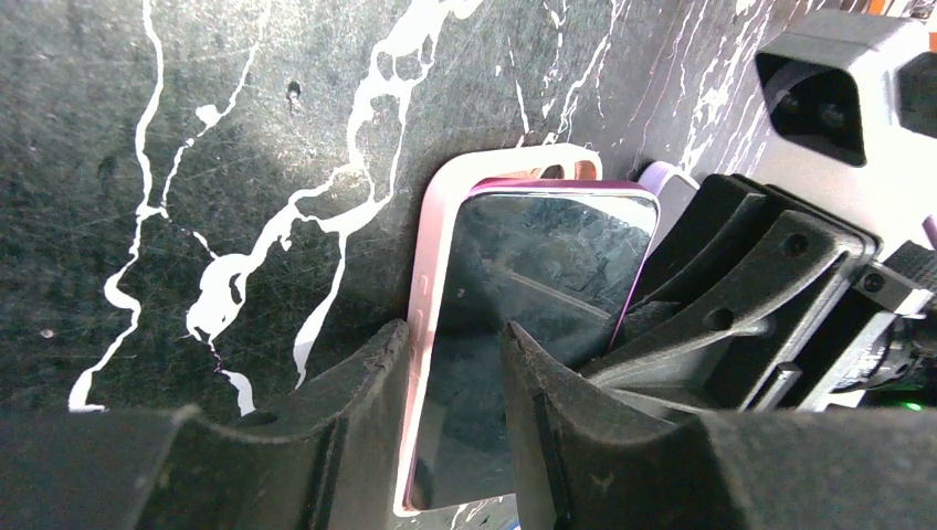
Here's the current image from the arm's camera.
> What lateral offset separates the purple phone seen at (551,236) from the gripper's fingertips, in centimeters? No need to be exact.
Best guess: 3 centimeters to the right.
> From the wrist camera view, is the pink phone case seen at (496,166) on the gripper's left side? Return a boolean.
false
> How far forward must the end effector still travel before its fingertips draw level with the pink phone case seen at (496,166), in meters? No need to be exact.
0.03 meters in the pointing direction.
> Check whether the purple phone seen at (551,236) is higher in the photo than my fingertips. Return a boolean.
True.
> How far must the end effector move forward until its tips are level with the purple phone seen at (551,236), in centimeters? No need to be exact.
2 centimeters from the fingertips.
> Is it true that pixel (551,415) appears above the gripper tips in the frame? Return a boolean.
False.
